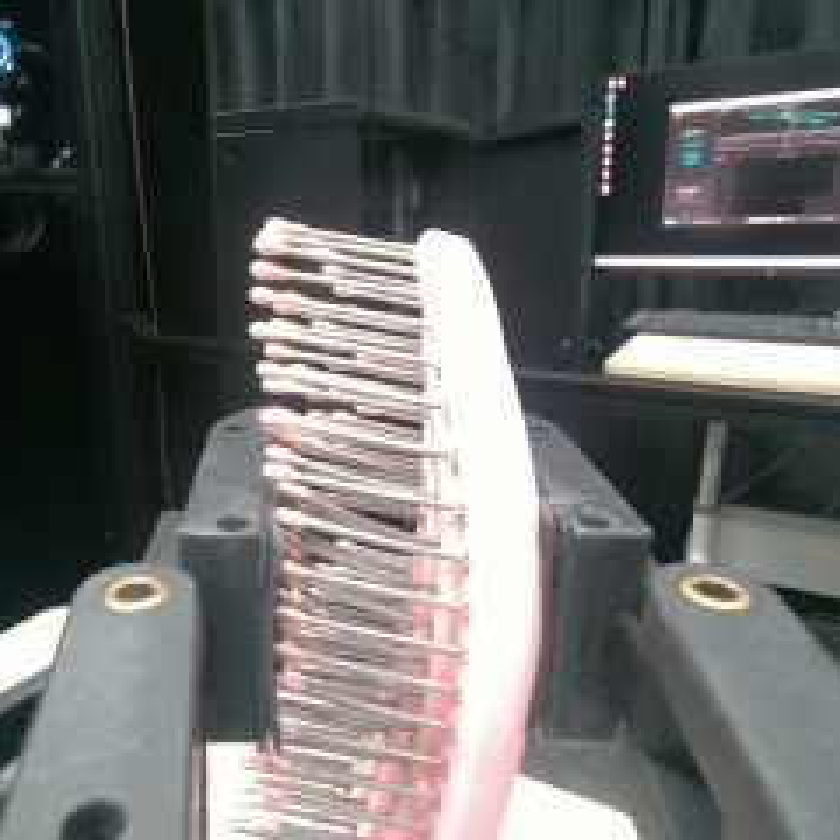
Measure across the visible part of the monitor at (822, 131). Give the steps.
True size: about 35.0 cm
Edge pixels: (822, 50), (822, 274)
Size in the image = 274 - 50 = 224 px
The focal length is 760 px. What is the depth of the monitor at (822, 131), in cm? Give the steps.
Distance from the camera = focal length * true size / size in the image = 760 * 35.0 / 224 = 118.8 cm
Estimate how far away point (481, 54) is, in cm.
183.0
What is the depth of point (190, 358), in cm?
131.6
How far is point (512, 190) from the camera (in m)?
1.629
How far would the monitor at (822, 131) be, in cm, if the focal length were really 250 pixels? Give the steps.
Distance from the camera = focal length * true size / size in the image = 250 * 35.0 / 224 = 39.1 cm
